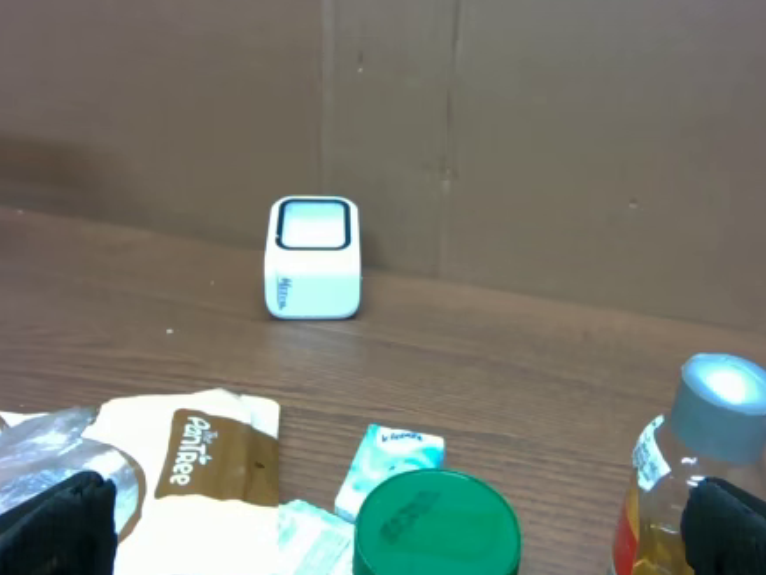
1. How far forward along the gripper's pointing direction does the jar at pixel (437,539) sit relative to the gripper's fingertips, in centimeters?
Around 8.6 cm.
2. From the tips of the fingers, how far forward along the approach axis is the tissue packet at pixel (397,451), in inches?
Around 8.0 in.
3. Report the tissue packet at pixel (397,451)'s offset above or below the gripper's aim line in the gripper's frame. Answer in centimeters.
15.6 cm down.
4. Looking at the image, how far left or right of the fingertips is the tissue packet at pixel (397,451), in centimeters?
1.1 cm left.
